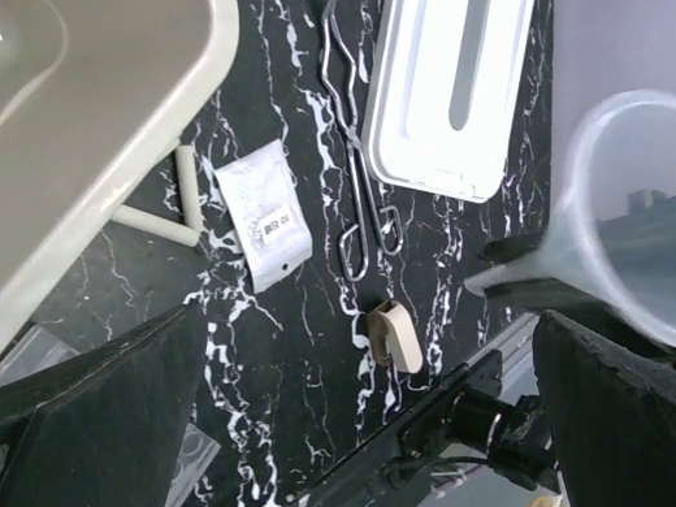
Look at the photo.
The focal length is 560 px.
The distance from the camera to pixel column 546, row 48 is 65.4 cm.
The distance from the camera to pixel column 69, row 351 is 32.2 cm.
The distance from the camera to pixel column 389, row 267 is 51.6 cm.
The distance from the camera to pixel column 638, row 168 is 14.6 cm.
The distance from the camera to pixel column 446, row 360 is 62.0 cm.
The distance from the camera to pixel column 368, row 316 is 50.4 cm.
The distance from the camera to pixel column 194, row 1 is 18.6 cm.
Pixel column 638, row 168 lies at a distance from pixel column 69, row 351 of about 30.0 cm.
